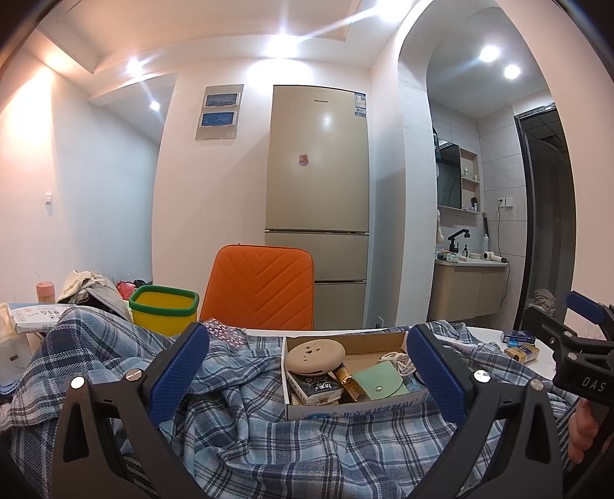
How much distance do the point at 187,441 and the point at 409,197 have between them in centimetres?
140.3

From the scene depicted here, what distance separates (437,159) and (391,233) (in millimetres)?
622

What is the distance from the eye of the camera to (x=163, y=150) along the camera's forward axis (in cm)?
144.6

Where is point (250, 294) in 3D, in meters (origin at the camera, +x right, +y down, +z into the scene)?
(-0.172, 0.118, 0.715)

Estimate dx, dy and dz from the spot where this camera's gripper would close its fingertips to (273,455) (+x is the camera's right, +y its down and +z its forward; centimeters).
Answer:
(-3.2, 16.8, 4.5)

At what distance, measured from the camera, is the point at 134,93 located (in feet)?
5.084

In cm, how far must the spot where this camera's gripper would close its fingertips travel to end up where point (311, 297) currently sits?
54.3

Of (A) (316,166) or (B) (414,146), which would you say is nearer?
(A) (316,166)

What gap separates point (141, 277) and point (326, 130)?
10.348 feet

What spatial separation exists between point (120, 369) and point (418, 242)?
141.3 cm

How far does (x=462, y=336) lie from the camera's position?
424mm

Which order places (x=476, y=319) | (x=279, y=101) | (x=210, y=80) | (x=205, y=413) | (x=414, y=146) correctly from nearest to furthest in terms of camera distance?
(x=205, y=413), (x=279, y=101), (x=414, y=146), (x=210, y=80), (x=476, y=319)

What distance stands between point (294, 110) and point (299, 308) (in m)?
0.980

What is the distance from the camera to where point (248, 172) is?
154.4 cm

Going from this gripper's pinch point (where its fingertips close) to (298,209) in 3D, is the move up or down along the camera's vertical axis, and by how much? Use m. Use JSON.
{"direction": "up", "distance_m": 0.259}

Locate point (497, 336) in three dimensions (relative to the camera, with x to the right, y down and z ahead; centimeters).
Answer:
(48.4, 20.4, 42.3)

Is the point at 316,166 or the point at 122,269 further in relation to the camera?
the point at 122,269

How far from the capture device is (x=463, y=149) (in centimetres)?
165.4

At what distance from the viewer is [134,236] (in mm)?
2668

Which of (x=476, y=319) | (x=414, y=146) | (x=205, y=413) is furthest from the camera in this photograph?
(x=476, y=319)

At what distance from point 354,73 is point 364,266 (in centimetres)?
165.2

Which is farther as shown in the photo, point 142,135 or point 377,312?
point 142,135

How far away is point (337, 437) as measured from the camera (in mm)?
206

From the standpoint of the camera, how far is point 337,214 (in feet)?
3.714

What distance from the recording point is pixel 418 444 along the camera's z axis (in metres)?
0.179

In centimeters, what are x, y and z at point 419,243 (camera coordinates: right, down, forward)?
(66.8, -7.7, 127.4)

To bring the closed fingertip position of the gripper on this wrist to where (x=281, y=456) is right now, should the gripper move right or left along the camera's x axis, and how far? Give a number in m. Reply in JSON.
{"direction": "left", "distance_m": 0.024}
